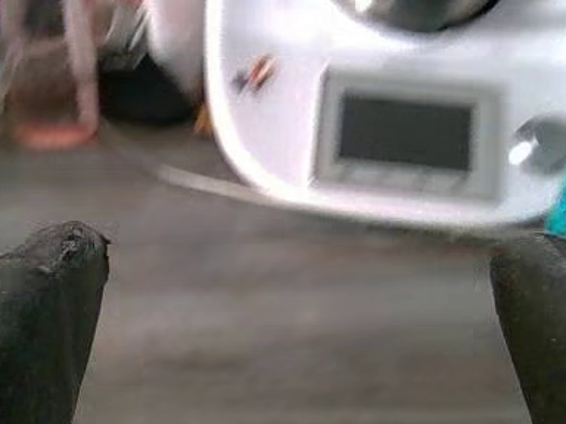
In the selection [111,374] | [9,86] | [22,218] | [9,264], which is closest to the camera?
[9,264]

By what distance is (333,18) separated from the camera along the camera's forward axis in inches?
16.43

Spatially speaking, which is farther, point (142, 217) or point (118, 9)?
point (118, 9)

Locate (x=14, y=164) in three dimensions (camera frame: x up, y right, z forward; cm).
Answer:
(3.7, -20.4, 43.8)

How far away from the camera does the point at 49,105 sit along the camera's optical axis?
0.51 meters

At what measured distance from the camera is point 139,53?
0.53m

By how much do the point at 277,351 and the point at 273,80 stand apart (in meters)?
0.19

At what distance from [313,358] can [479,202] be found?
0.547 ft

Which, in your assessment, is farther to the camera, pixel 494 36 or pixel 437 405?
pixel 494 36

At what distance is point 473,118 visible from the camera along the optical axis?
1.305 ft

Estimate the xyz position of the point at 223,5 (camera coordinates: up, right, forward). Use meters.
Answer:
(0.146, -0.042, 0.418)

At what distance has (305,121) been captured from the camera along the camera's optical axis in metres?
0.40

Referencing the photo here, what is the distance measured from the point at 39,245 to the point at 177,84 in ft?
1.58

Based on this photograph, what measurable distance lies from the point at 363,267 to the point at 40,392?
0.30 meters

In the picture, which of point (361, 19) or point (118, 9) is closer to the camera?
point (361, 19)

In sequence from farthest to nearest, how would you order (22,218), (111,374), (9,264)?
(22,218) → (111,374) → (9,264)

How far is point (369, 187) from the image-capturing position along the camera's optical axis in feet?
1.27

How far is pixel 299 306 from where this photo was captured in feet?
1.06

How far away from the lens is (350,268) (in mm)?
360

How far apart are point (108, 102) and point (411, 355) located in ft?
1.19

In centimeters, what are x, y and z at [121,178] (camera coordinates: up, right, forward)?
(2.5, -12.0, 43.7)

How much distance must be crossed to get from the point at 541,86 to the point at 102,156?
322 millimetres

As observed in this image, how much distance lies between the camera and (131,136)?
1.662 feet
